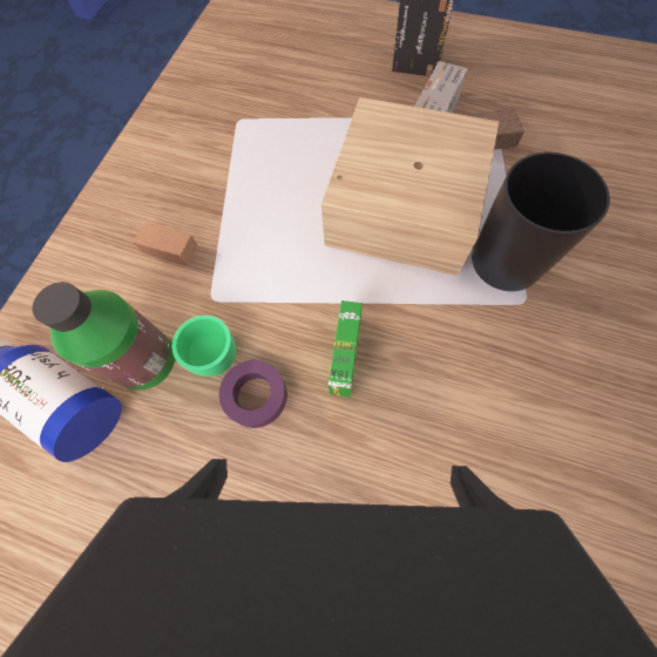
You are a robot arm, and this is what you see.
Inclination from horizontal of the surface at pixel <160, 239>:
0°
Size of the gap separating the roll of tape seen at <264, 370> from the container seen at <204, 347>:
0.7 centimeters
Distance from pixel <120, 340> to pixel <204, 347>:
9.0 centimeters
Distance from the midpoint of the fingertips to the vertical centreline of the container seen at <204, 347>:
16.1 centimeters
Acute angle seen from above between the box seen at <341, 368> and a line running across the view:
81°
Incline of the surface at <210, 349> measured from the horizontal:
0°
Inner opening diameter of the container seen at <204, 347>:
4.3 centimeters
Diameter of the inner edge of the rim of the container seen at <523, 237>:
7.2 centimeters
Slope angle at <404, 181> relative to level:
0°
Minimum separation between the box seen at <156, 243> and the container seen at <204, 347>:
7.5 centimeters
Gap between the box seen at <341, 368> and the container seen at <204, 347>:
8.8 centimeters
